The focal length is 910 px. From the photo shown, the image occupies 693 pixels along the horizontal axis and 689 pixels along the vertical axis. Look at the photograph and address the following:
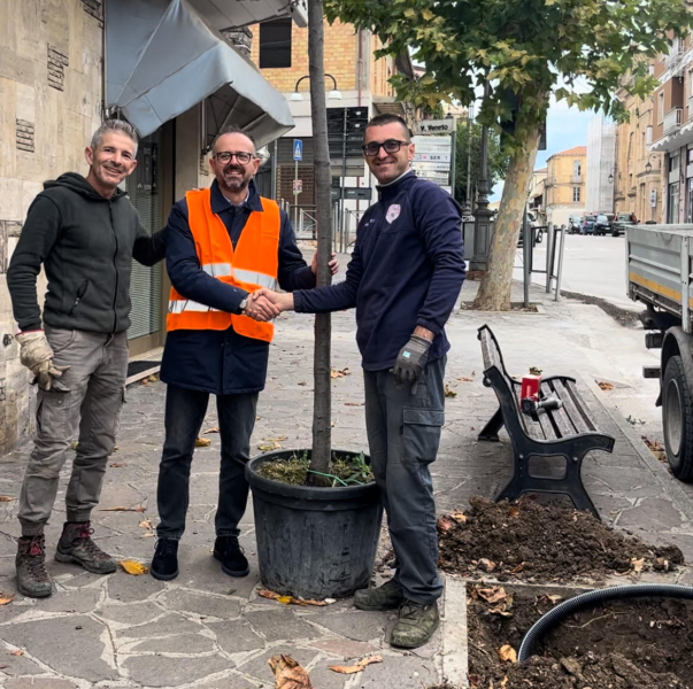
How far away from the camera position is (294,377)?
386 inches

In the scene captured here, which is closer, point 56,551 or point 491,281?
point 56,551

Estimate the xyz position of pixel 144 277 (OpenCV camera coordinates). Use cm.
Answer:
(-231, -77, 1044)

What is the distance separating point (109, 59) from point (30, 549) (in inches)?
197

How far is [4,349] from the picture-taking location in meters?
6.16

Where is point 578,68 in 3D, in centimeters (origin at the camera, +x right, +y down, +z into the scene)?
(366, -436, 1441)

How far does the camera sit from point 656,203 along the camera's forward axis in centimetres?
6519

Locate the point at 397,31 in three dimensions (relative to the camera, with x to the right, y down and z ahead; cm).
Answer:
(78, -481, 1405)

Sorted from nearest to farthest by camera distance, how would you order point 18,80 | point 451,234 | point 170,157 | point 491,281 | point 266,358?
point 451,234 → point 266,358 → point 18,80 → point 170,157 → point 491,281

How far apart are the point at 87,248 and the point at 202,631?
170 cm

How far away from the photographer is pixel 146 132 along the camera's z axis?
764 cm

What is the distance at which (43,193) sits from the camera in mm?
3949

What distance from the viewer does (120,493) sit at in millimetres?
5578

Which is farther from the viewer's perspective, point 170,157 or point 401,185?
point 170,157

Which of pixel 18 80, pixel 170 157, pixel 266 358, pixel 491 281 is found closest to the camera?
pixel 266 358

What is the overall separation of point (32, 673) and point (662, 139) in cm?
5679

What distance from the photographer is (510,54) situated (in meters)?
13.3

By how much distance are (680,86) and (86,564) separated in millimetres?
57135

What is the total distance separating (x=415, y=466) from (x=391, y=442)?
0.46ft

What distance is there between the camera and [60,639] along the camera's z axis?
142 inches

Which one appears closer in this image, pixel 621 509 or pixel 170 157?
pixel 621 509

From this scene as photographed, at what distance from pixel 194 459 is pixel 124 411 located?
1659 mm

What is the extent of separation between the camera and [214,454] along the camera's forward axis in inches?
259
